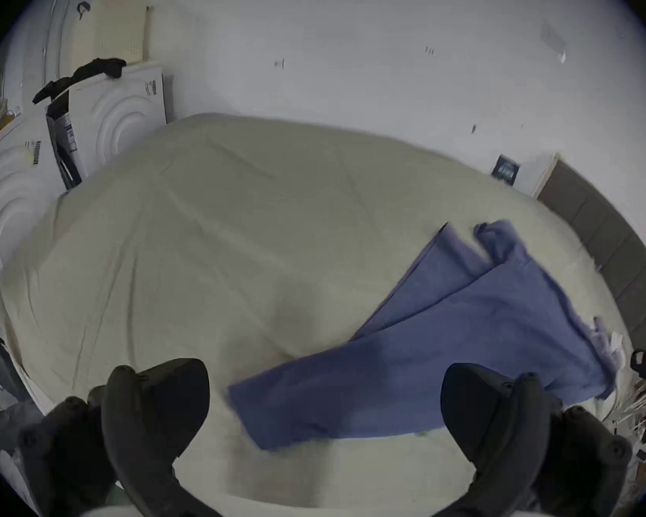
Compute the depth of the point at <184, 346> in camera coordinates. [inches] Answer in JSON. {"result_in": 7.3}
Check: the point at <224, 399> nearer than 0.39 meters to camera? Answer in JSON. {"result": true}
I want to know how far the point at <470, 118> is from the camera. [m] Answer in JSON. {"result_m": 0.774}
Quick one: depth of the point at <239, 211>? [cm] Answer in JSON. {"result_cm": 33.2}
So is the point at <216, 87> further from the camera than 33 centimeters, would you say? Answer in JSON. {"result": true}
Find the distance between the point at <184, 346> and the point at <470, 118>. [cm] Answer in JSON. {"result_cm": 129.9}
